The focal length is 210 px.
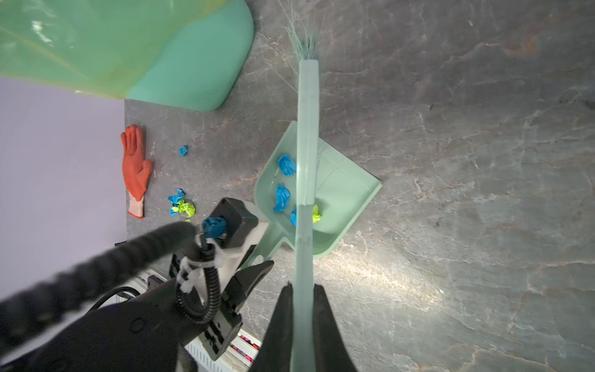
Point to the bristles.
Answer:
[304, 39]

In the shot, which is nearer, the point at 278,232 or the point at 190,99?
the point at 278,232

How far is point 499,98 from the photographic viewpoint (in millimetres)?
191

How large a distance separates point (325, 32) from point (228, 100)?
191 millimetres

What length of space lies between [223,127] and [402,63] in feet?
0.964

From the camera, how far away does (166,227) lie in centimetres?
8.1

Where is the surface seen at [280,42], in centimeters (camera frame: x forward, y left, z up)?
(30.6, 3.0, 18.7)

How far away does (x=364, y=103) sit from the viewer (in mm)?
251

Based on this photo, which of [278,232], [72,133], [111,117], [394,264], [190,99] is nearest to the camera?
[394,264]

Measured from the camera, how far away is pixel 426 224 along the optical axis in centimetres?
22.5

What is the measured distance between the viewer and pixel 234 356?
1.304ft

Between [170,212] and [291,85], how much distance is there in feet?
1.225

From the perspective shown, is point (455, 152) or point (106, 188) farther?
point (106, 188)

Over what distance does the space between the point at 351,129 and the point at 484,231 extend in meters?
0.166

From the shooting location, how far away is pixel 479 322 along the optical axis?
206mm

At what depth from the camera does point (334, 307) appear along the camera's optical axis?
0.284 m

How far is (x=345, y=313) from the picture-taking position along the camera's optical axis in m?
0.277

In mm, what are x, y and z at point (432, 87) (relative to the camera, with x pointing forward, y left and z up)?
(216, -136, 89)
